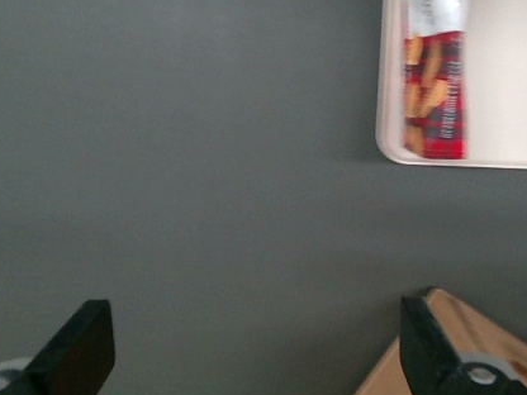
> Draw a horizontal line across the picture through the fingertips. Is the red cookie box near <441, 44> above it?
Yes.
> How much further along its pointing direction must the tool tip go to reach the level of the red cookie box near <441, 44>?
Measured along the approach axis, the fingertips are short of the red cookie box near <441, 44> by 321 millimetres.
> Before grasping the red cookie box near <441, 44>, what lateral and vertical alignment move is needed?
To point right at the red cookie box near <441, 44>, I need to shift 159 millimetres to the right and 96 millimetres up.
